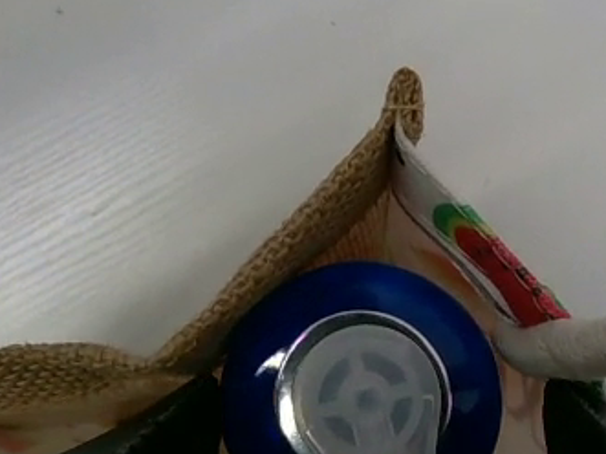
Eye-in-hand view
In the direction the fingers point, how far is the bag near 306,224 ahead of the jaws? In centimeters, please. Just the number. 0.9
Need the left-right offset of the bag near 306,224 wrt the fingertips. In centimeters, please. 1.2 left
